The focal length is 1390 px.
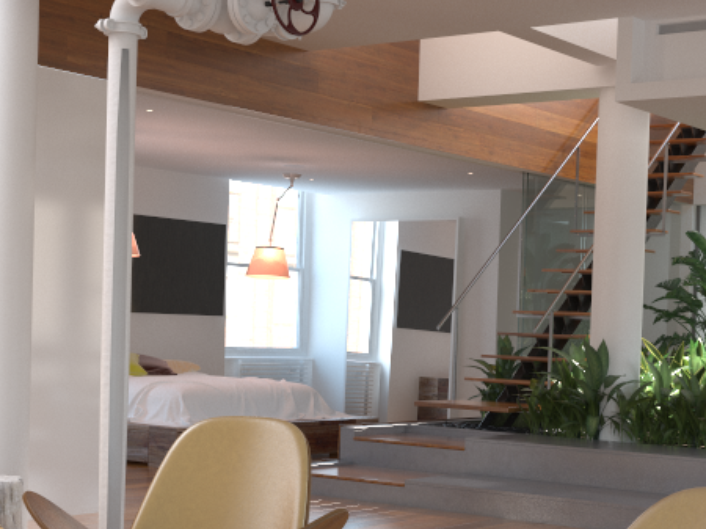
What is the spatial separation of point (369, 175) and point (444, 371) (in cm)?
210

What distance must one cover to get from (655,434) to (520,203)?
515 cm

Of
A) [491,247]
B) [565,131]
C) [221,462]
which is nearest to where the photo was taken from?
[221,462]

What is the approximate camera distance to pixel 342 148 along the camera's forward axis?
10.6 m

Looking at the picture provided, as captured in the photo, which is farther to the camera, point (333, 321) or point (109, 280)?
point (333, 321)

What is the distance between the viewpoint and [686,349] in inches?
506

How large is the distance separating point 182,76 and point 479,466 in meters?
2.86

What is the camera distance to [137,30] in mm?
5497

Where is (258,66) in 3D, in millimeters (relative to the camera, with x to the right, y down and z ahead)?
(-545, -1153, 8412)

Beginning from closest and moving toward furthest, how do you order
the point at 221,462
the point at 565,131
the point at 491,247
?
the point at 221,462 < the point at 565,131 < the point at 491,247

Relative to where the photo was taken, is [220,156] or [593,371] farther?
[220,156]

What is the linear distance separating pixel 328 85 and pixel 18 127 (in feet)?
11.1

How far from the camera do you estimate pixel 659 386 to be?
8544 millimetres

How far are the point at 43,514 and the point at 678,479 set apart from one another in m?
4.46

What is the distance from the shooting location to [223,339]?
43.5 feet

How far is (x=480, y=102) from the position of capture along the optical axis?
31.3ft

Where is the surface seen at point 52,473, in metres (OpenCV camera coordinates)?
(-1.53, 1.07, 7.24)

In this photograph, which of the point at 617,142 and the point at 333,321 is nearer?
the point at 617,142

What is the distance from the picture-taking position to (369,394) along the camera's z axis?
13.7 m

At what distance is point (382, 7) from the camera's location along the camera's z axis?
7.45 m

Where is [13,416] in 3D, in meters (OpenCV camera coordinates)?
(-1.36, 0.62, 5.75)

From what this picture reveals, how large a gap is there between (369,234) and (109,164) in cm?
849

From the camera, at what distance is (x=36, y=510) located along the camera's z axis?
156 inches
